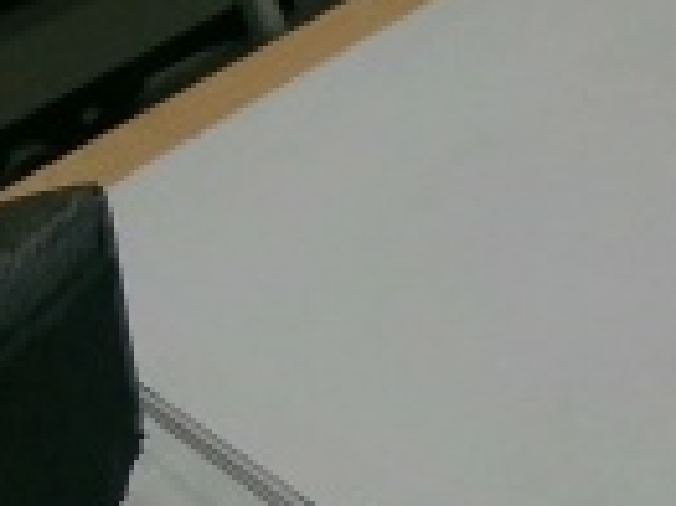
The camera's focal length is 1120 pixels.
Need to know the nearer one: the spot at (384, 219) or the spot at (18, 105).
spot at (384, 219)
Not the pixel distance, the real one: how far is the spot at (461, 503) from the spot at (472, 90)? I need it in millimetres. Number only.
230
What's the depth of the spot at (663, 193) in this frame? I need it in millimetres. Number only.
350
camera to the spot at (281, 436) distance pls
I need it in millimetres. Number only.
309
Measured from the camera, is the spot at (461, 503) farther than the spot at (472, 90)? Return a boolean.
False
